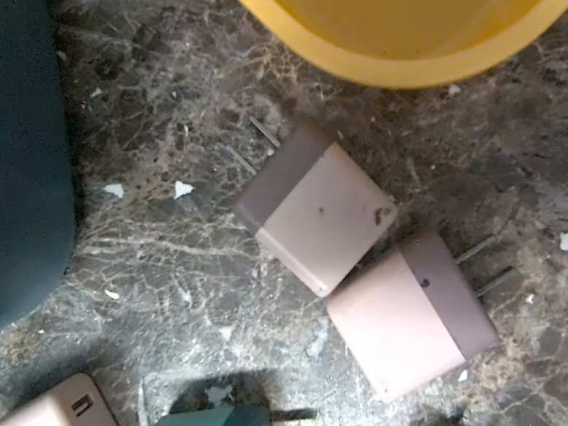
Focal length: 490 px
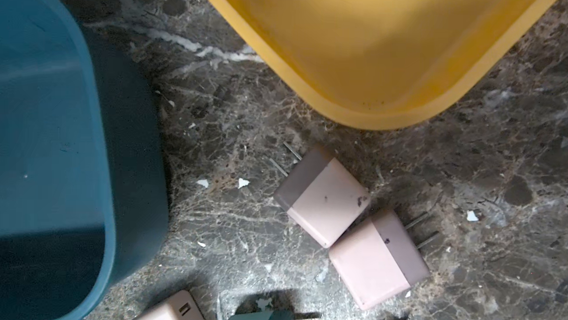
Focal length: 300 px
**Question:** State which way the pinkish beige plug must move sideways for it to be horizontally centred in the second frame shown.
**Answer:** left

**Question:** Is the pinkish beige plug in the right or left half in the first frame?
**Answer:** right

